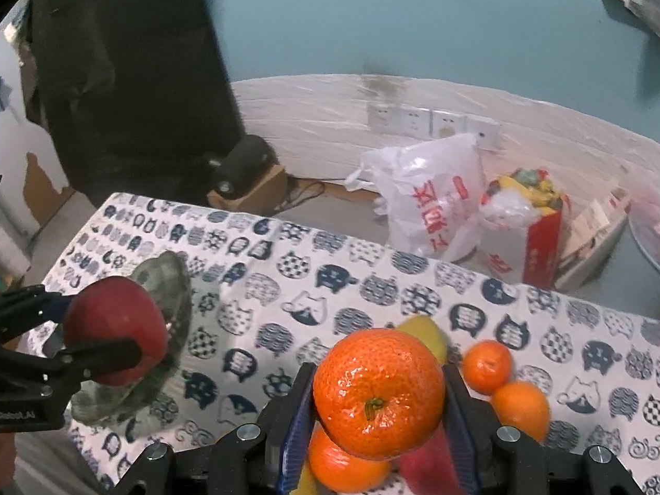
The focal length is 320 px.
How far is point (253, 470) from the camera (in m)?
0.064
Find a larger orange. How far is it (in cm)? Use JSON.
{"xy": [379, 387], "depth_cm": 9.3}
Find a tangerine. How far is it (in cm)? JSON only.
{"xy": [520, 405], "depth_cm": 22.1}
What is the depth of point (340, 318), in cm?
33.6
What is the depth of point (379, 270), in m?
0.353
